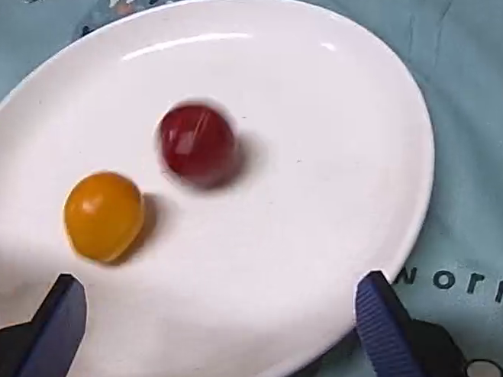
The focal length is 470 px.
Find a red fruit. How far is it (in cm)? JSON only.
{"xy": [198, 135], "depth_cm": 21.1}
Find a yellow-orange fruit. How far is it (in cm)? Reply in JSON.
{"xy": [104, 215], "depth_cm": 20.6}
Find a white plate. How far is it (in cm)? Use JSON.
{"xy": [307, 310], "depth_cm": 17.3}
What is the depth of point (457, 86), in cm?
23.1
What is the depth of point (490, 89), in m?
0.22
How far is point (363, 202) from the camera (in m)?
0.20
